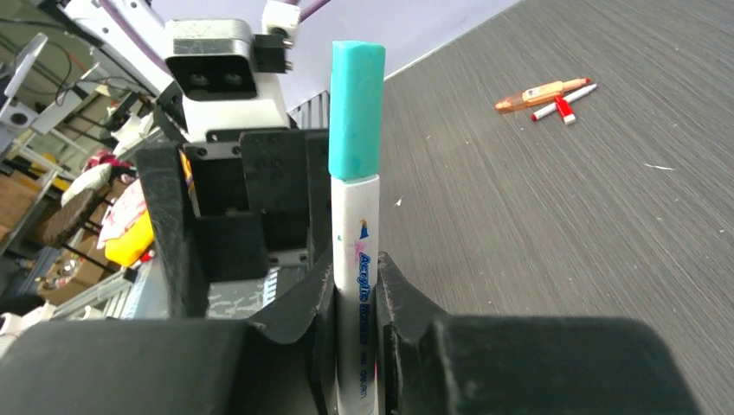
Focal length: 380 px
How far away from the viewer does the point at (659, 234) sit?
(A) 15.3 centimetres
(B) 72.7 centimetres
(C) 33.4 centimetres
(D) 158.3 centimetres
(C) 33.4 centimetres
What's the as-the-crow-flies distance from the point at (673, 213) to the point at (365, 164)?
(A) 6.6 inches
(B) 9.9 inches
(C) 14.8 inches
(C) 14.8 inches
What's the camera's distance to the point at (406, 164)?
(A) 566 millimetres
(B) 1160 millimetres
(A) 566 millimetres
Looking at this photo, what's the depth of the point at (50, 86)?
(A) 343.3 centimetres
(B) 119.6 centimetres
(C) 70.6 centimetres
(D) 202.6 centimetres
(C) 70.6 centimetres
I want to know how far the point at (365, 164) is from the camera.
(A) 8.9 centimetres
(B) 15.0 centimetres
(A) 8.9 centimetres
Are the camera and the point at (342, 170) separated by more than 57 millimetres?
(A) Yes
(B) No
(A) Yes
